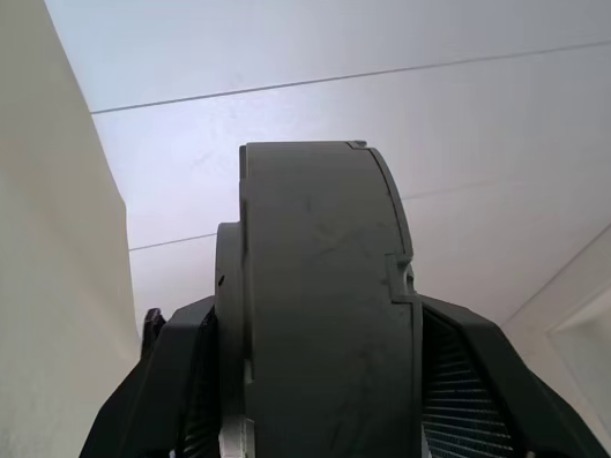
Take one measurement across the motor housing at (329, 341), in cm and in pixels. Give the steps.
Real span ≈ 3.6 cm
Edges: (221, 343), (420, 340)
Apparent span = √((420 - 221)² + (343 - 340)²) = 199 px
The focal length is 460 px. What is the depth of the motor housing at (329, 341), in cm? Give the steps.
Depth = focal length × real span / apparent span = 460 × 3.6 / 199 = 8.3 cm
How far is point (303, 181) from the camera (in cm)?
9.4
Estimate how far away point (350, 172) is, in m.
0.10
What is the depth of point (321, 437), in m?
0.08
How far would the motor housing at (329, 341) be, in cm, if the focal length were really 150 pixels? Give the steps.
Depth = focal length × real span / apparent span = 150 × 3.6 / 199 = 2.7 cm
